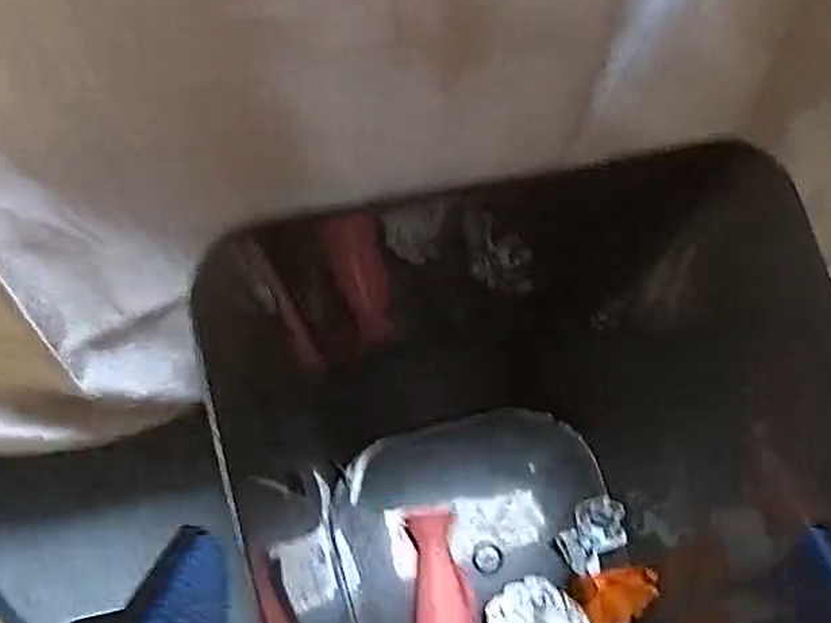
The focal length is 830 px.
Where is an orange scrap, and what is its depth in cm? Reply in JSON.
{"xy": [615, 597], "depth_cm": 39.5}
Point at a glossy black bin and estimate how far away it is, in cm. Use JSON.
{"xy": [728, 283], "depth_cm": 30.2}
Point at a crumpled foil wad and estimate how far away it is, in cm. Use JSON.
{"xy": [535, 619], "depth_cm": 39.7}
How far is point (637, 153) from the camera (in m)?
0.251
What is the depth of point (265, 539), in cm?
19.7
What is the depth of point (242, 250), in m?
0.222
